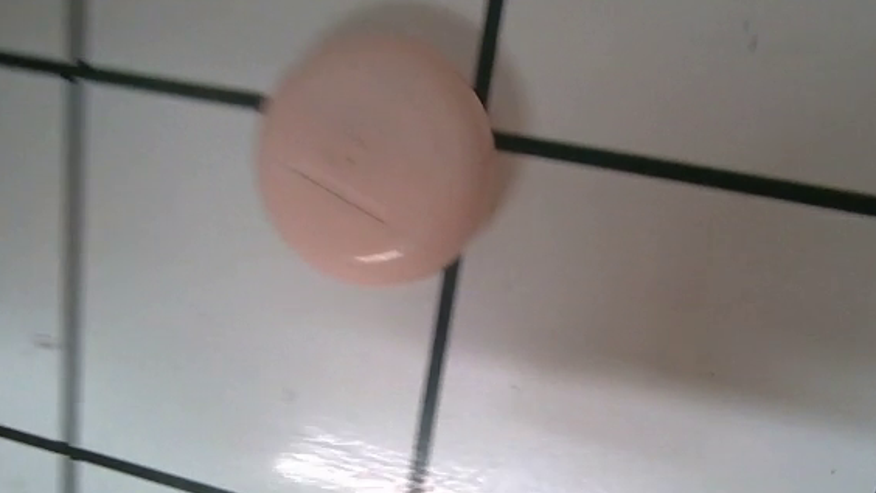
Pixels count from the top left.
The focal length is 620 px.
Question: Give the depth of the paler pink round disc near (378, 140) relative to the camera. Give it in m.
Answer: 0.115m

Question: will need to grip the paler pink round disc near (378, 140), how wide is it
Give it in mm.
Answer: 46mm

